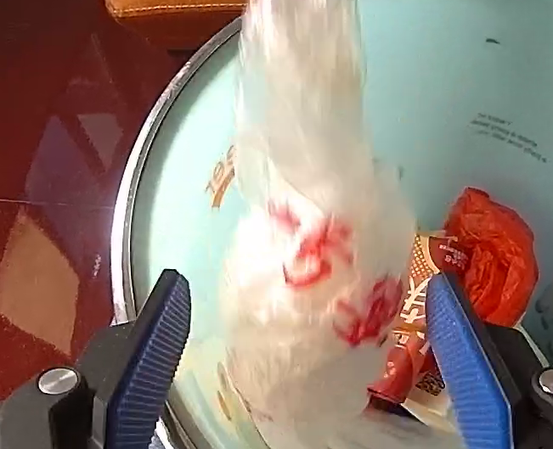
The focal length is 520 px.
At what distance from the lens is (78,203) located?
86.4 cm

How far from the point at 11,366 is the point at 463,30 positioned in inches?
30.48

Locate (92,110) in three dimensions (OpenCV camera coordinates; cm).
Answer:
(-36.3, -21.3, 96.7)

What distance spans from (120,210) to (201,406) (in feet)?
0.181

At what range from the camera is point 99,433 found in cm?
7.1

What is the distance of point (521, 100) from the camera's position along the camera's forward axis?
0.226 metres

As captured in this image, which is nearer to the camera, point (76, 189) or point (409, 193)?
point (409, 193)

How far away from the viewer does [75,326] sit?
0.753 metres

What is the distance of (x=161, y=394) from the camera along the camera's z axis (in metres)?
0.096

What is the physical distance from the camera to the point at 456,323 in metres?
0.096

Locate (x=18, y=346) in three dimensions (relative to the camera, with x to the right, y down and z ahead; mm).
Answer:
(-401, 201, 736)

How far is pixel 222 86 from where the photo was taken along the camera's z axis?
170 mm

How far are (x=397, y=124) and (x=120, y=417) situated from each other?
8.44 inches

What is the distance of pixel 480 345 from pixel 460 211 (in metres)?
0.204

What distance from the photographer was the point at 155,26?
71.3cm

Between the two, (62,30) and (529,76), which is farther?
(62,30)
